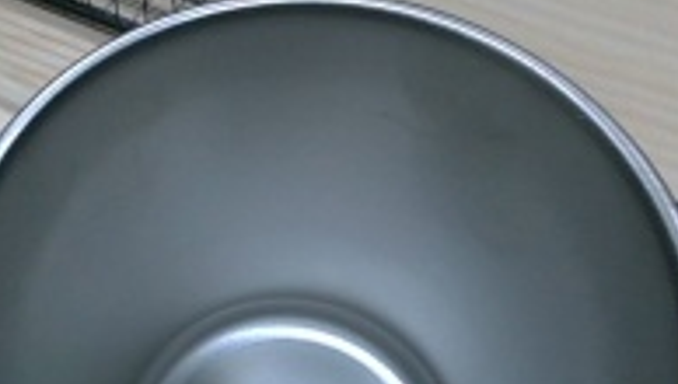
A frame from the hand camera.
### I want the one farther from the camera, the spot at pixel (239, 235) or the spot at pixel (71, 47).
spot at pixel (71, 47)

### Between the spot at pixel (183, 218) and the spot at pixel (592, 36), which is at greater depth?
spot at pixel (592, 36)

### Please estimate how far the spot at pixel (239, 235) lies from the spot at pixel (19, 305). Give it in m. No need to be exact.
0.03

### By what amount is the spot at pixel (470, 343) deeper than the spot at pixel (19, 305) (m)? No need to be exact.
0.02

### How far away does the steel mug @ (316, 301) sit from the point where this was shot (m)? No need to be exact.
0.12

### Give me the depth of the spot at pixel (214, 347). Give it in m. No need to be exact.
0.12

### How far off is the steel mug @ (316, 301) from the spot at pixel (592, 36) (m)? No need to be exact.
0.24

